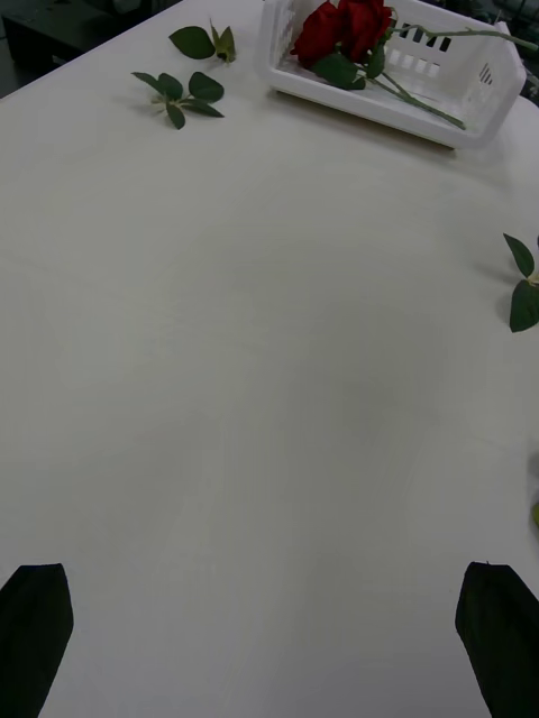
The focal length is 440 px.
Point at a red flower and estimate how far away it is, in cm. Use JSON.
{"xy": [320, 34], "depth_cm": 66.5}
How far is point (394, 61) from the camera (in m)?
0.787
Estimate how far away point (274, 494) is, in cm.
30.2
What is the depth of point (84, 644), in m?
0.233
